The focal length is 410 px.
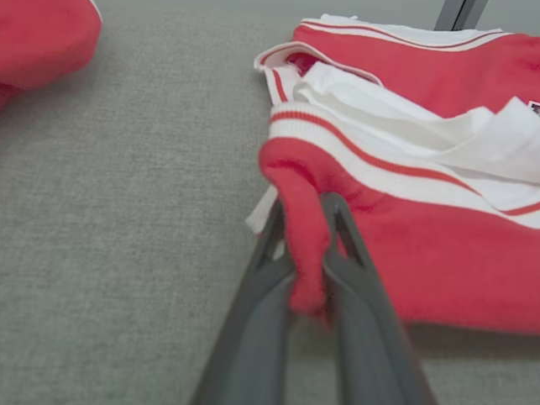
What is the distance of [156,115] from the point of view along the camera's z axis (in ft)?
0.623

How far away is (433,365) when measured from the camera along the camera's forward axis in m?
0.121

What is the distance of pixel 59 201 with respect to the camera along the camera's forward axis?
153 millimetres

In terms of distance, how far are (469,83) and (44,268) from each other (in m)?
0.222

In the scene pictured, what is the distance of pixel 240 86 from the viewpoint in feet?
0.702

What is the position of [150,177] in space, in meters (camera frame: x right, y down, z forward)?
(-0.045, -0.010, 0.163)

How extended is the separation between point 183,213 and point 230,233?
0.019 m

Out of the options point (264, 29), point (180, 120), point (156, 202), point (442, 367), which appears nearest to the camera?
point (442, 367)

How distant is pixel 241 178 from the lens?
0.166 m

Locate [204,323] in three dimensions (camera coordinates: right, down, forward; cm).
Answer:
(-1.9, 3.6, 12.6)

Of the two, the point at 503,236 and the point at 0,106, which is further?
the point at 0,106

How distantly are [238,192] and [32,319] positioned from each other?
0.075 metres

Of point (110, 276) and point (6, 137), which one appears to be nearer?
point (110, 276)

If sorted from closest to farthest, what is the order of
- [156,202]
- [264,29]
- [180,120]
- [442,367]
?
[442,367], [156,202], [180,120], [264,29]

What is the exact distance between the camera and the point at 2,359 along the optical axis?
118mm

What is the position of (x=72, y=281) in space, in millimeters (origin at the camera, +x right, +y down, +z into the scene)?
(-59, 24, 133)

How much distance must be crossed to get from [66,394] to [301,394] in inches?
2.37

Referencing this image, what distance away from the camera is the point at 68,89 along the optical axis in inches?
7.84

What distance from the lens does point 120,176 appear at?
16.3 cm

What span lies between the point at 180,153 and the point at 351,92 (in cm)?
7.8

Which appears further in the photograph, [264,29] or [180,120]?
[264,29]

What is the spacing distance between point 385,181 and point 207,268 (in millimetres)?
67

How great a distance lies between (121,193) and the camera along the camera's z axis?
0.157 meters
